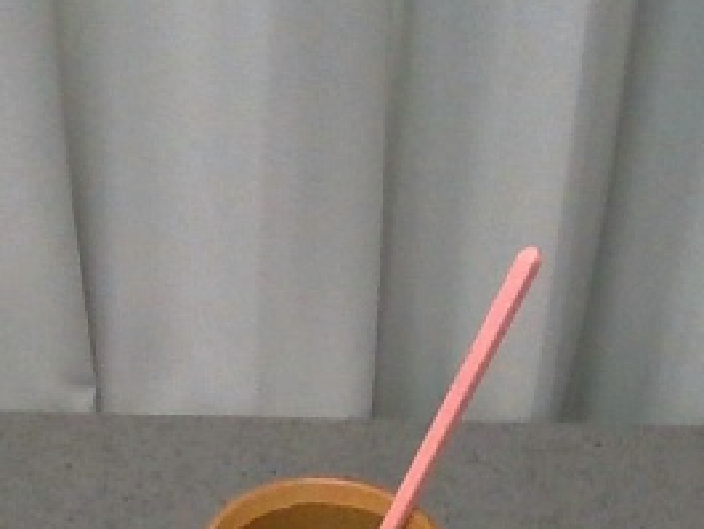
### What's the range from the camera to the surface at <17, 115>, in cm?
55

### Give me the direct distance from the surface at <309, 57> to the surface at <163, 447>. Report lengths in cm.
23

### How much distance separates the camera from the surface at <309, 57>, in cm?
55

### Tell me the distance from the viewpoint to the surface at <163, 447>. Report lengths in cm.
60

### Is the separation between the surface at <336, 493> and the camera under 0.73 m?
Yes

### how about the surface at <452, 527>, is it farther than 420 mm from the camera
Yes

